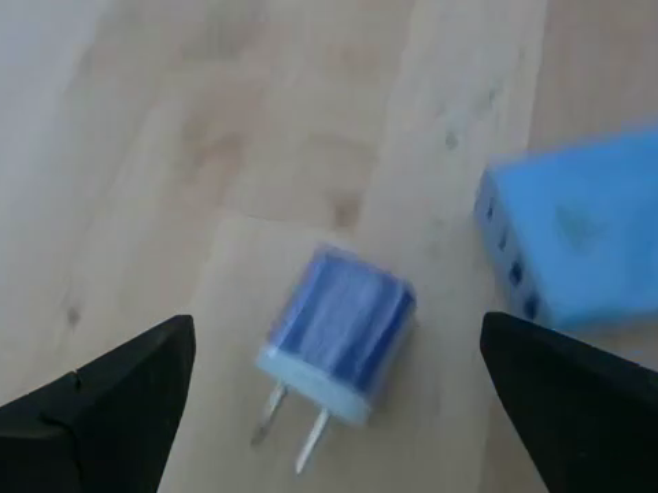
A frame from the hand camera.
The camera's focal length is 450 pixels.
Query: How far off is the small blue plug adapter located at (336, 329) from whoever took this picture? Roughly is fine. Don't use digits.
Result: Ten centimetres.
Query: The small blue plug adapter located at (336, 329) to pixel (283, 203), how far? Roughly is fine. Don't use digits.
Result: Six centimetres.
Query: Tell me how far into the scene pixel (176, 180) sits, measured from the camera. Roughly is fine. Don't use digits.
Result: Sixteen centimetres.
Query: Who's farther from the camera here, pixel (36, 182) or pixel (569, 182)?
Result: Pixel (36, 182).
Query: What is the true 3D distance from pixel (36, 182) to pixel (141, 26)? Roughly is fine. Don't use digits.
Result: Nine centimetres.
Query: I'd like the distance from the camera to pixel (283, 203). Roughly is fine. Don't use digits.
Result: Fifteen centimetres.
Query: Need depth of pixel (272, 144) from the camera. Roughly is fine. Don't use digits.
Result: Sixteen centimetres.
